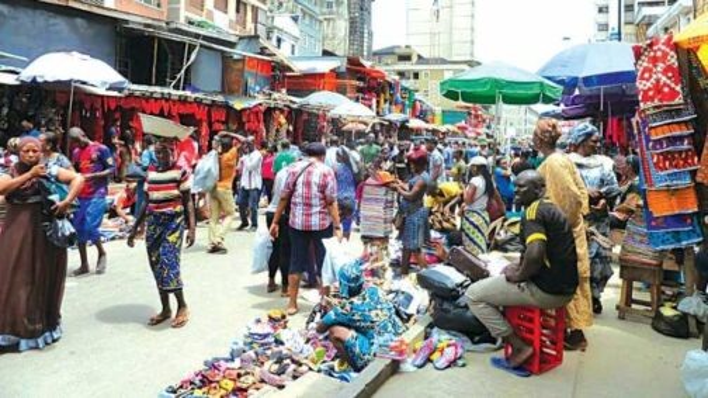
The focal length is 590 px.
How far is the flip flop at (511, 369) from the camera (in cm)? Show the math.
Edge pixels: (490, 359), (530, 374)
True span parallel to the image plane ≈ 33.0 cm
Span in pixels = √((530 − 490)² + (374 − 359)²) = 43 px
Distance = focal length × true span ÷ span in pixels = 590 × 33.0 ÷ 43 = 452.8 cm
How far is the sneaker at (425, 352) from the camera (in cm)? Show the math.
Edge pixels: (432, 337), (416, 367)
True span parallel to the image plane ≈ 27.5 cm
Span in pixels = √((432 − 416)² + (367 − 337)²) = 34 px
Distance = focal length × true span ÷ span in pixels = 590 × 27.5 ÷ 34 = 477.2 cm
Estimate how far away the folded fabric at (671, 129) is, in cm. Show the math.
Edge pixels: (648, 133), (693, 126)
True span parallel to the image plane ≈ 39.1 cm
Span in pixels = √((693 − 648)² + (133 − 126)²) = 46 px
Distance = focal length × true span ÷ span in pixels = 590 × 39.1 ÷ 46 = 501.5 cm
